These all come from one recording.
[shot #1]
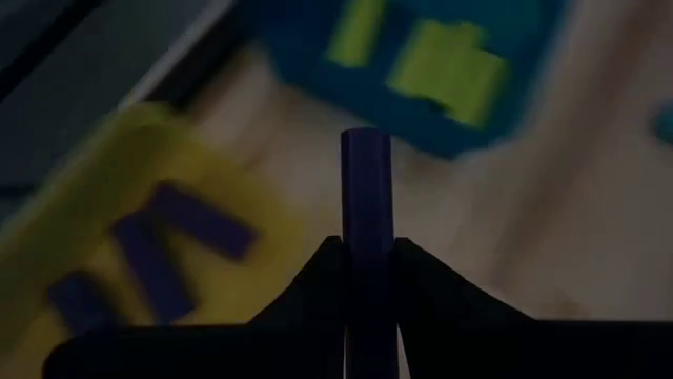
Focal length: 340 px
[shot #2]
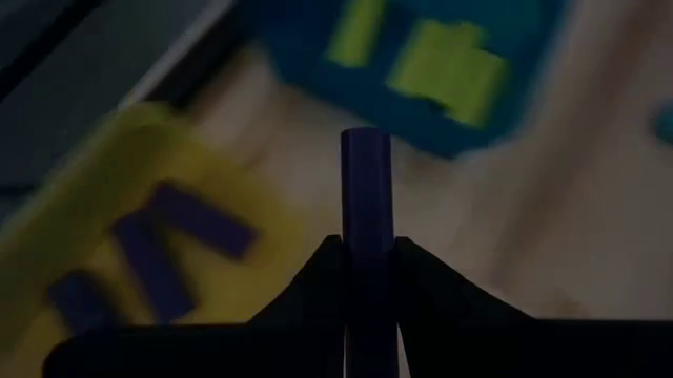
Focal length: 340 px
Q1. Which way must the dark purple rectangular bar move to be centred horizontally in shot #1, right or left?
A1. Right.

